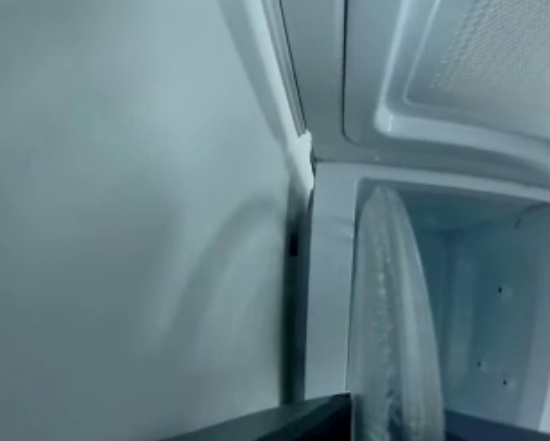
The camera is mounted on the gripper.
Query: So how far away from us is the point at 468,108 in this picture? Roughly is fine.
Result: 105 mm
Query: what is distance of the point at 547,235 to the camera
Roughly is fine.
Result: 148 mm
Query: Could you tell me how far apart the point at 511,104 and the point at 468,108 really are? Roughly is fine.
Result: 21 mm
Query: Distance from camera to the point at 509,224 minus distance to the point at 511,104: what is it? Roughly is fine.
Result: 115 mm
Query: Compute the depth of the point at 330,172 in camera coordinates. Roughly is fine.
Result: 174 mm
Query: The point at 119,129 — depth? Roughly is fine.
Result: 54 mm
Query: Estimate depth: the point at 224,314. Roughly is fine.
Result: 120 mm
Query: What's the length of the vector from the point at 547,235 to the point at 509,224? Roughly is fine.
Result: 62 mm
